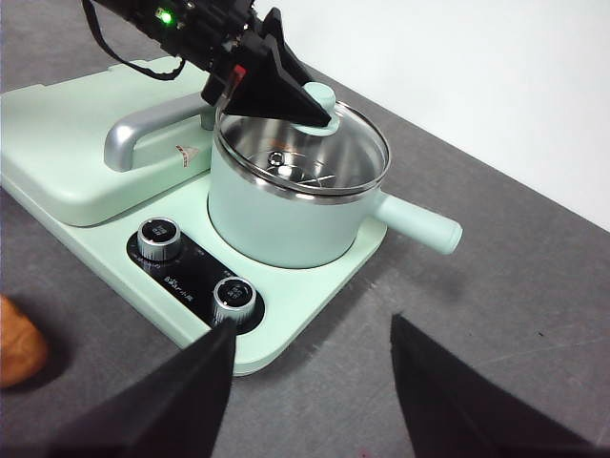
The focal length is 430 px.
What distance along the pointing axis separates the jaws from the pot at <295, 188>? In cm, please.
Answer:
21.1
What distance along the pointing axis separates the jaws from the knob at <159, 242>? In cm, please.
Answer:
21.5
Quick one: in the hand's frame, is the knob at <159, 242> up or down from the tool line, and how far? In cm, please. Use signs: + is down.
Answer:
6.5
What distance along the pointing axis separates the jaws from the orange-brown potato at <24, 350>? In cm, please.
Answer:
14.7
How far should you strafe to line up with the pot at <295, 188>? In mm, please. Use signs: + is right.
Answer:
-13
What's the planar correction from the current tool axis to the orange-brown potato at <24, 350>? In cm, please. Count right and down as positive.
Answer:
[-20.3, 11.8]
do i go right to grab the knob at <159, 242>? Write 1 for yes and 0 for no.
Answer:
0
